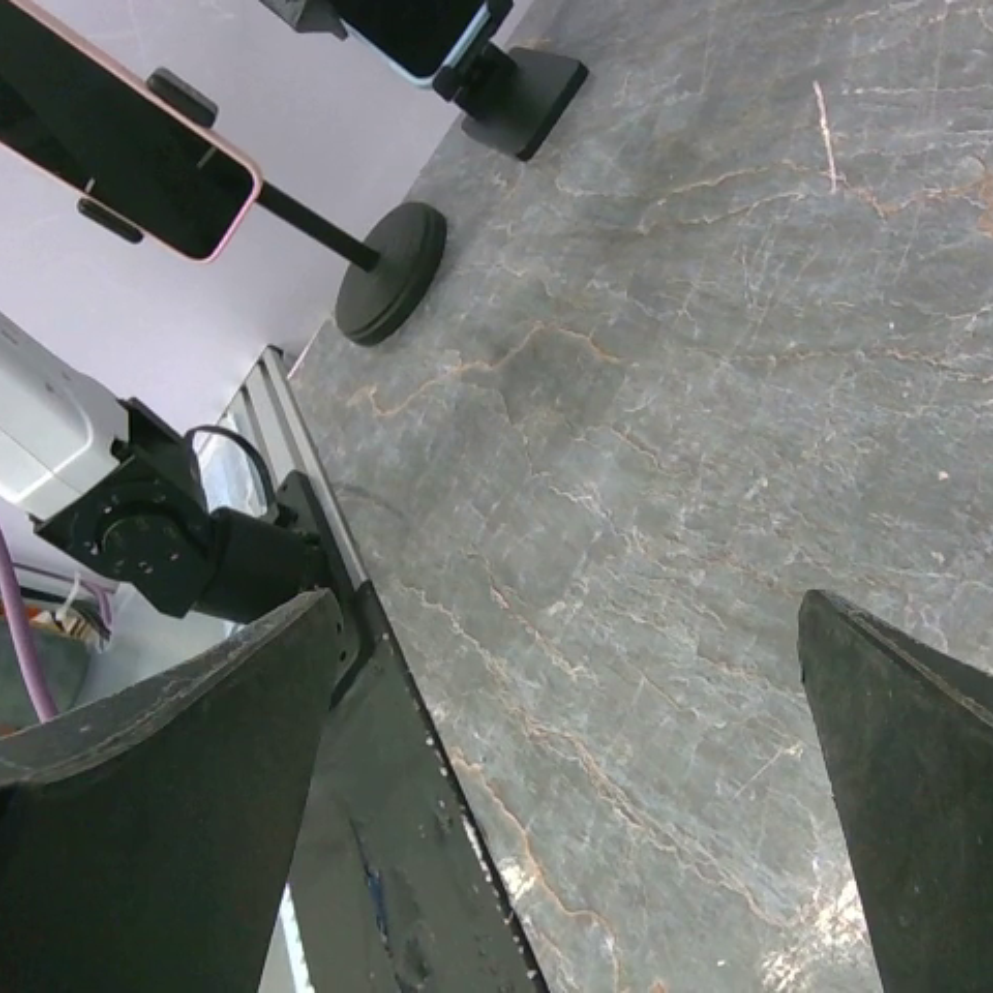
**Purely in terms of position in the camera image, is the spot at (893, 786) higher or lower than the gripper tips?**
The spot at (893, 786) is lower in the camera image.

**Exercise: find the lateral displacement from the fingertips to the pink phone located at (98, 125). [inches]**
10.0 in to the left, more or less.

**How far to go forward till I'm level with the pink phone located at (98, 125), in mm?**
Approx. 350 mm.

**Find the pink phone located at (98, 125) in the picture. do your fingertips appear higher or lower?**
In the picture, the fingertips appear lower than the pink phone located at (98, 125).

